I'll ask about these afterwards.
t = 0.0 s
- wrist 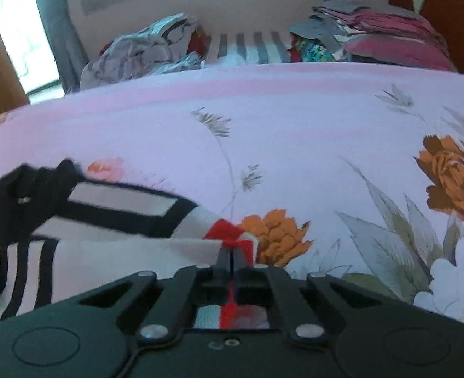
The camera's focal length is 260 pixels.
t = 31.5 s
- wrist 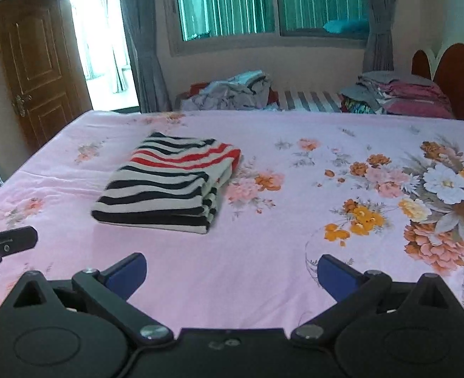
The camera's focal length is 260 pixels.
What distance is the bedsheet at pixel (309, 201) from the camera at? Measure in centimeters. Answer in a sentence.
The bedsheet at pixel (309, 201) sits 43.4 cm from the camera.
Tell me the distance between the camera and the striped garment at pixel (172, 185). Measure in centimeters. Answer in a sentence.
From the viewpoint of this photo, the striped garment at pixel (172, 185) is 43.1 cm away.
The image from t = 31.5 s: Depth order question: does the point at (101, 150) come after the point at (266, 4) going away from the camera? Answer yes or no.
no
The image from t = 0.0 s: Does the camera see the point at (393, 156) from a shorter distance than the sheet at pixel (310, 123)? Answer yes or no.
yes
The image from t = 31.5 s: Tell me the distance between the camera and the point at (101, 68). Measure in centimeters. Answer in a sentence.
The point at (101, 68) has a depth from the camera of 335.7 cm.
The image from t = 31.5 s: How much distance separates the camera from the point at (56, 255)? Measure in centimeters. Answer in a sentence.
The distance from the camera to the point at (56, 255) comes out to 36.5 cm.
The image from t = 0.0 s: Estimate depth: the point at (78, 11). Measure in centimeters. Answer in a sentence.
The camera is separated from the point at (78, 11) by 126.1 cm.
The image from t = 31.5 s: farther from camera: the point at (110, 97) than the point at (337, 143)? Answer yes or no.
yes
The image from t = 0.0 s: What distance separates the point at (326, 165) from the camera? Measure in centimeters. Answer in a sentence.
The point at (326, 165) appears at a camera distance of 21.0 cm.
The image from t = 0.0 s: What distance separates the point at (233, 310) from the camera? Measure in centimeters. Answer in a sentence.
Seen from the camera, the point at (233, 310) lies at a depth of 13.0 cm.
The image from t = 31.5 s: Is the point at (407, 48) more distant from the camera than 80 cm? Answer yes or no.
yes
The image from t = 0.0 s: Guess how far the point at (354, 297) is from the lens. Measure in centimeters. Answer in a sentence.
Measured from the camera, the point at (354, 297) is 7.3 cm away.
